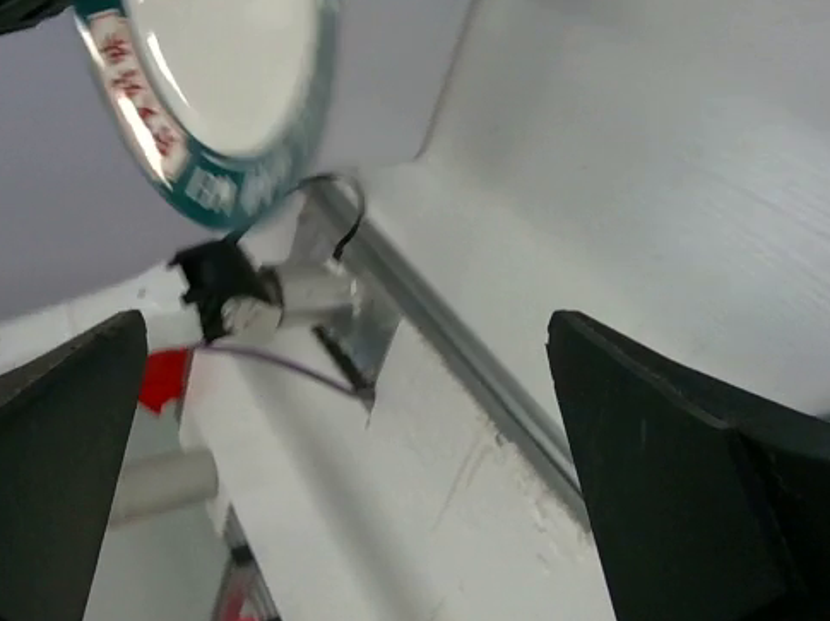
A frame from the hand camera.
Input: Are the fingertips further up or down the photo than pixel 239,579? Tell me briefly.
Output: In the photo, the fingertips appear further up.
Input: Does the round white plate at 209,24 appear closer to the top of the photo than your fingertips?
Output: Yes.
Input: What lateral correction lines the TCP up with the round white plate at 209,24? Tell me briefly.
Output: 5.2 centimetres to the left or so.
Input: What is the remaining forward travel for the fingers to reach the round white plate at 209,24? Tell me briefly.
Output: Approx. 14.9 centimetres.
